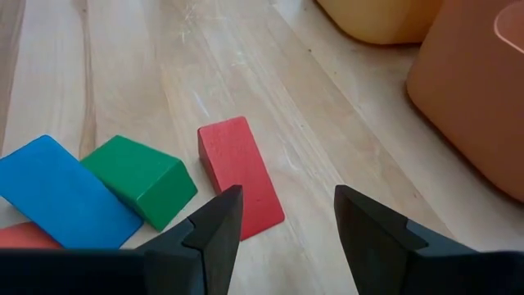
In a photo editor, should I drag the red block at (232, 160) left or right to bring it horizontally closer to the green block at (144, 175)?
Left
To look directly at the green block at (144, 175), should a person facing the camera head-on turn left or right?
Right
